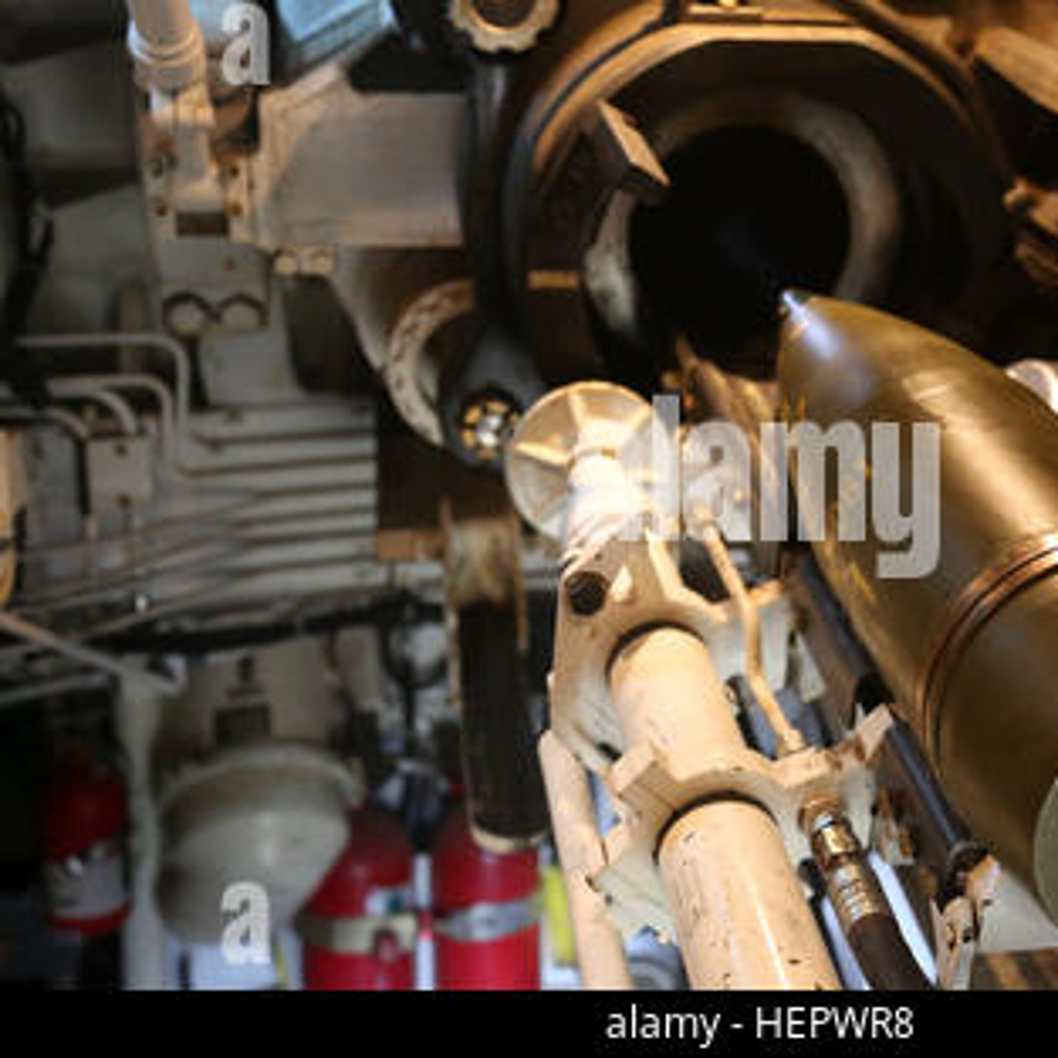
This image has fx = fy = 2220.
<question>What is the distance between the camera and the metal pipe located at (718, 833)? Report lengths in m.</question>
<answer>The metal pipe located at (718, 833) sits about 1.2 meters away.</answer>
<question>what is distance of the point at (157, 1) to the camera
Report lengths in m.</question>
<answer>Approximately 1.4 meters.</answer>
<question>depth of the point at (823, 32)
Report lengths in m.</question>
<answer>The point at (823, 32) sits about 1.6 meters away.</answer>
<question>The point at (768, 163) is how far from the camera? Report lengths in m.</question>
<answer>The depth is 1.8 meters.</answer>
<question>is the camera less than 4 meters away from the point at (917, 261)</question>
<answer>yes</answer>
